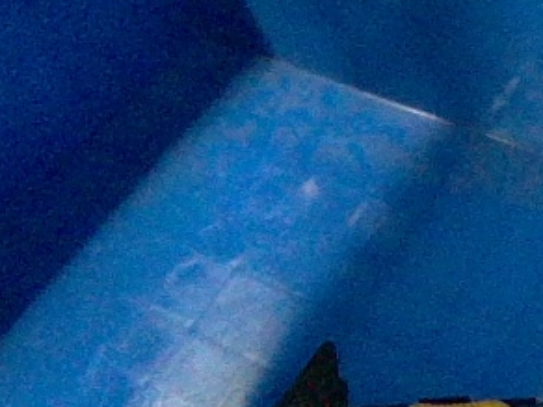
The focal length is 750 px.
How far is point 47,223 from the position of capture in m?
0.372

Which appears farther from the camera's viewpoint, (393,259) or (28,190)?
(28,190)

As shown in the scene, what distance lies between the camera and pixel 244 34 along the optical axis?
405 millimetres

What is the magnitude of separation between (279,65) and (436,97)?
92 millimetres

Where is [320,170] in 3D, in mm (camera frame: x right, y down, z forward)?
(23, -16, 356)

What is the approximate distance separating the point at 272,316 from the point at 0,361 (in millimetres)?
116

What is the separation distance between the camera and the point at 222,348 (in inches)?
12.34

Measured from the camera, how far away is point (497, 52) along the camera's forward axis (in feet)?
1.009

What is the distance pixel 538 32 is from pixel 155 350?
0.666ft

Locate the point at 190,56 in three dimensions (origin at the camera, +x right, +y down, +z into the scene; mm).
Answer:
(-43, -80, 418)

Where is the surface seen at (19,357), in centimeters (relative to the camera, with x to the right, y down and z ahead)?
(-10.4, 6.5, 33.3)

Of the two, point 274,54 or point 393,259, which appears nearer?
point 393,259

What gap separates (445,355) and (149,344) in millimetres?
123

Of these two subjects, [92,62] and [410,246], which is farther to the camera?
[92,62]

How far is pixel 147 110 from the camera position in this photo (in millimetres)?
402

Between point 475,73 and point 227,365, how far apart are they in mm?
164

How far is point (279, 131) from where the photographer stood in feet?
1.229

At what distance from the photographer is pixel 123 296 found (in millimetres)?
339

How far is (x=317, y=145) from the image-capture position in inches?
14.36

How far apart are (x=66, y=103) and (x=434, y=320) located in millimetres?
208

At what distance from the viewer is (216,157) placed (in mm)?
375
